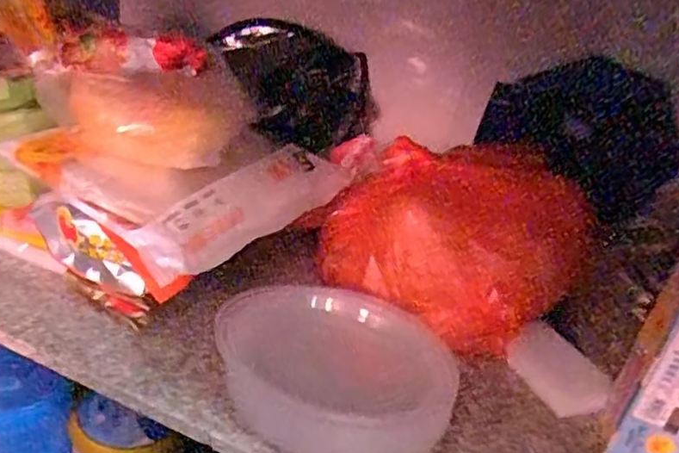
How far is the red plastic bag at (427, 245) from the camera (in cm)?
59.7
